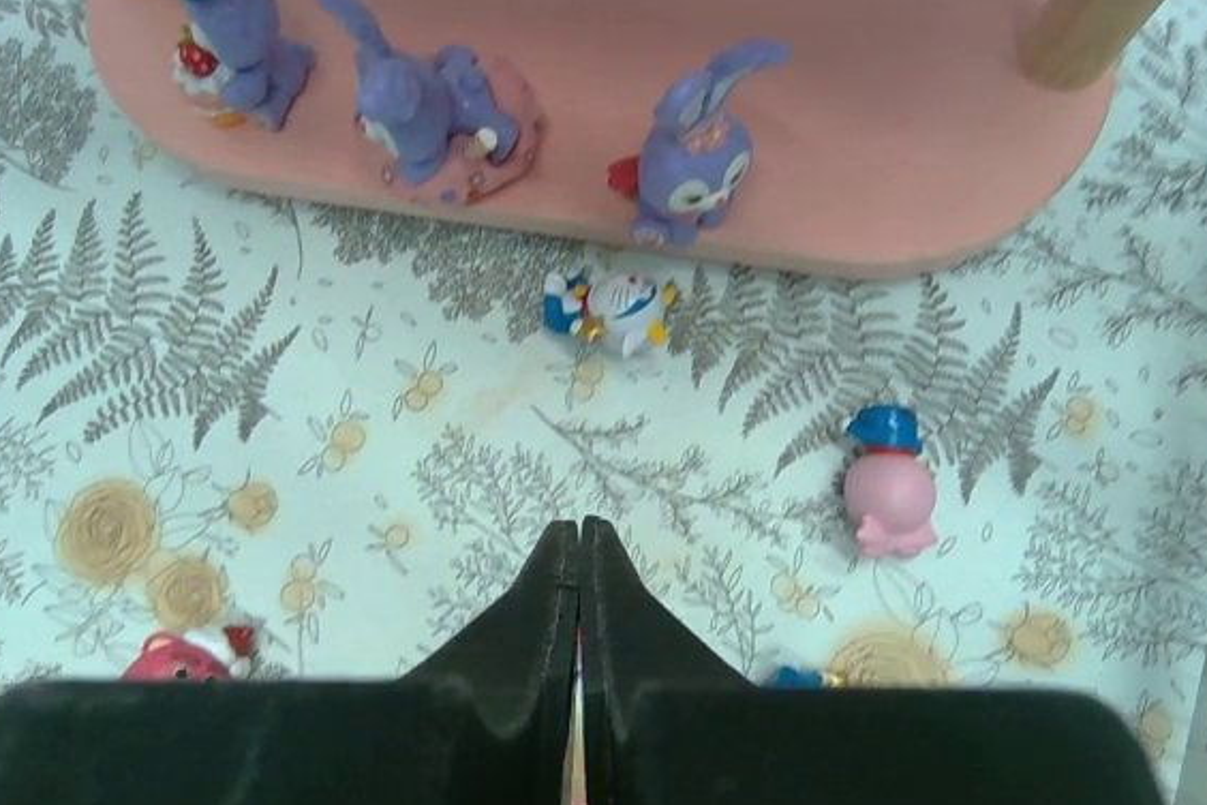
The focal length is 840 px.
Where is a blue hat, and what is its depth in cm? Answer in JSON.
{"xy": [884, 427], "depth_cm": 28.4}
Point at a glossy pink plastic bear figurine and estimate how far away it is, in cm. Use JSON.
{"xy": [891, 487], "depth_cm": 27.5}
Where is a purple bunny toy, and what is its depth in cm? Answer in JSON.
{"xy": [238, 69], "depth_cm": 29.3}
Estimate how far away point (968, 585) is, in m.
0.291
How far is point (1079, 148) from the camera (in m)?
0.291
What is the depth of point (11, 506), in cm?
32.2
